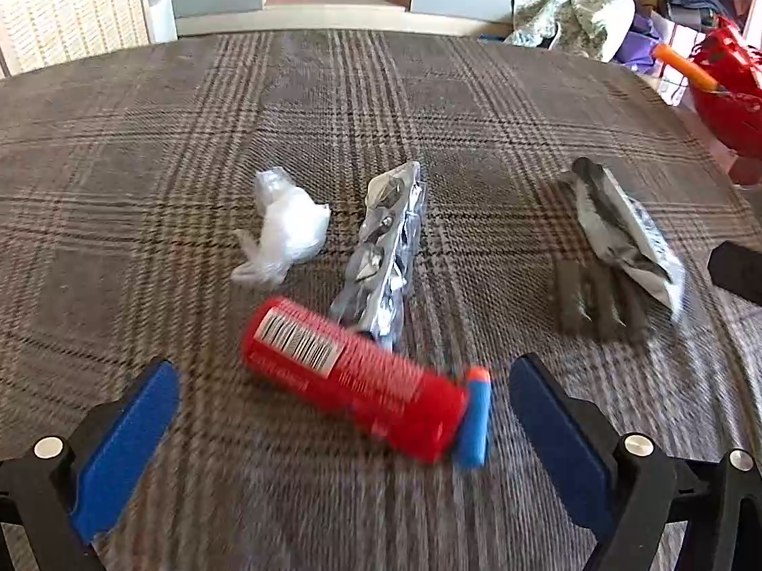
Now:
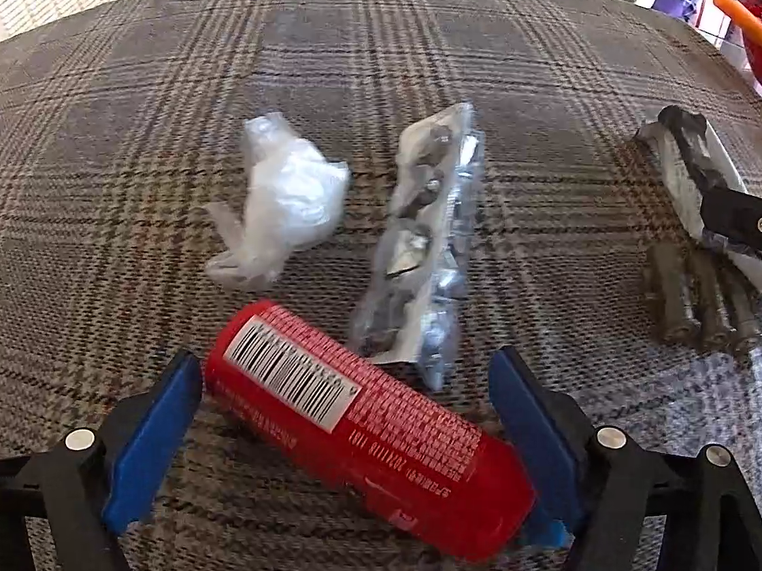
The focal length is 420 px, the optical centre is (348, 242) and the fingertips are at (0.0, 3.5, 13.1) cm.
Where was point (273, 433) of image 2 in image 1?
[291, 381]
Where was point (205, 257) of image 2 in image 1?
[228, 267]
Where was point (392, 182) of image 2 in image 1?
[361, 218]
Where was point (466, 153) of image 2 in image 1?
[413, 198]
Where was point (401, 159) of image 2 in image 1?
[368, 202]
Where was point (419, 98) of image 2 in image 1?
[384, 154]
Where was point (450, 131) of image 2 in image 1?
[402, 182]
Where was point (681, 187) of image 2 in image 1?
[589, 219]
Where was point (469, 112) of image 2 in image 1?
[419, 167]
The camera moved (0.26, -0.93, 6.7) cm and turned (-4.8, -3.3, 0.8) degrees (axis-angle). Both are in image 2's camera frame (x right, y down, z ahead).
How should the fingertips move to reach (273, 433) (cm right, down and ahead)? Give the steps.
In image 1: (291, 381)
Lens distortion: too large to triangulate
Depth: about 9.7 cm
Right of the camera: about -1.9 cm
Down from the camera: about 4.8 cm
From the fingertips = (right, down, depth) - fingertips = (-1.9, 4.8, 9.7) - (0.0, 3.5, 13.1) = (-1.9, 1.3, -3.4) cm
Between the fingers? maybe
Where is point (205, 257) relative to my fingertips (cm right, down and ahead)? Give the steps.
In image 1: (228, 267)
Lens distortion: small
Corrected for the turn = (228, 267) rotated by (4.8, 3.3, -0.8) degrees = (254, 233)
Parallax in x = 254 - 205 = 49 px
Pixels from centre = 254 - 348 = -94 px
Depth = (focal length * move right - pixels from centre * move ahead) / parallax = (420 * 0.26 - (-94) * 6.7) / 49 = (109.2 - (-629.8)) / 49 = 739 / 49 = 15.1 cm
Right of the camera: about -5.3 cm
Down from the camera: about 0.5 cm
From the fingertips = (right, down, depth) - fingertips = (-5.3, 0.5, 15.1) - (0.0, 3.5, 13.1) = (-5.3, -3.0, 2.0) cm
Between the fingers? no
